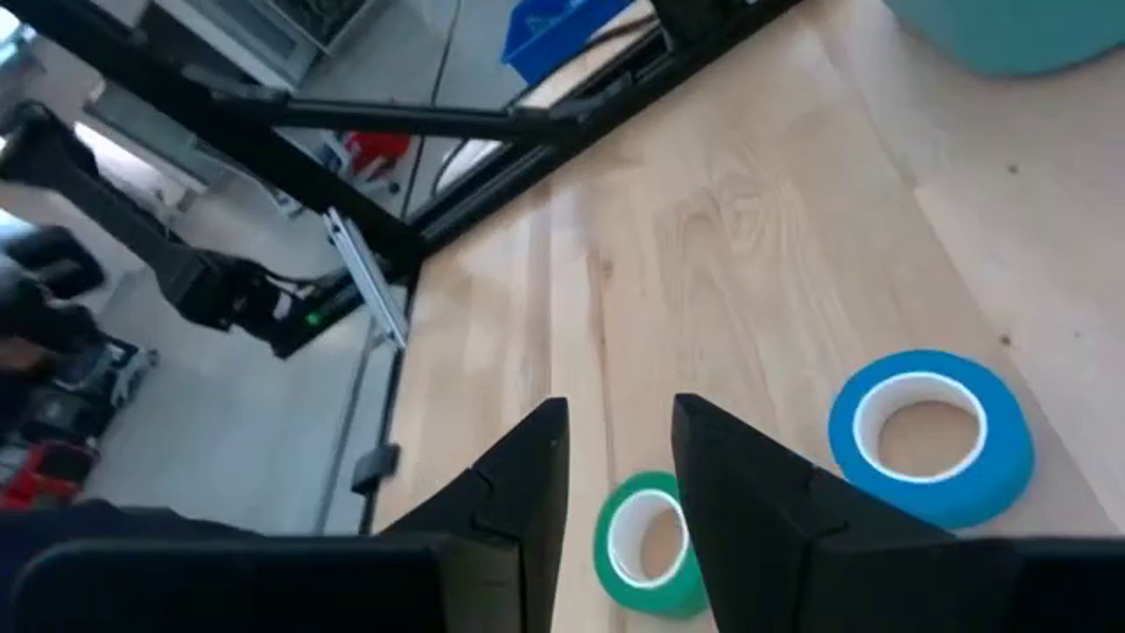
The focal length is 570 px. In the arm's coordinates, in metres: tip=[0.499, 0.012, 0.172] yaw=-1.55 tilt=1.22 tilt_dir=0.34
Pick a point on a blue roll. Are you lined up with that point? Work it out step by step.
Blue roll: pixel (958, 498)
Spot straight below the gripper: (897, 615)
Gap right in the picture ≈ 0.037 m
Gap up in the picture ≈ 0.024 m
Picture right, in the arm's axes = (cos(yaw), sin(yaw)) = (cos(-1.55), sin(-1.55)) = (0.021, -1.000)
Picture up, in the arm's axes = (-sin(yaw), cos(yaw)) = (1.000, 0.021)
Move = gap right * picture right + gap up * picture up = 0.037 * (0.021, -1.000) + 0.024 * (1.000, 0.021) = (0.025, -0.036) m
New position = tip + move = (0.499, 0.012) + (0.025, -0.036) = (0.524, -0.024) m
Length of the move = sqrt(0.025^2 + (-0.036)^2) = 0.044 m
Lined up (within 0.02 m)? 0.044 >= 0.02, so no
